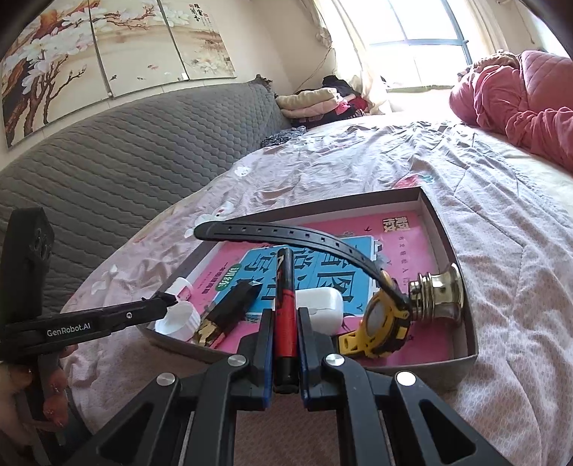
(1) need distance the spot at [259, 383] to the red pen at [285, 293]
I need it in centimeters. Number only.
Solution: 5.5
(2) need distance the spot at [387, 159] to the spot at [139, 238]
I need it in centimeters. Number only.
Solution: 71.9
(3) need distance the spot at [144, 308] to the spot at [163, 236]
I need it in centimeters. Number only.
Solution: 39.7
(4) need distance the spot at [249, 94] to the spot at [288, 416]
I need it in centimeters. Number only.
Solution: 179.1
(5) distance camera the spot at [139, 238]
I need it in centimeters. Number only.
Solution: 61.0
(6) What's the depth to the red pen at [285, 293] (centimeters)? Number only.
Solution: 11.6
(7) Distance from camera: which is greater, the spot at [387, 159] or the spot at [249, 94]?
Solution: spot at [249, 94]
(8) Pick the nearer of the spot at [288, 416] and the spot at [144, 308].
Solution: spot at [288, 416]
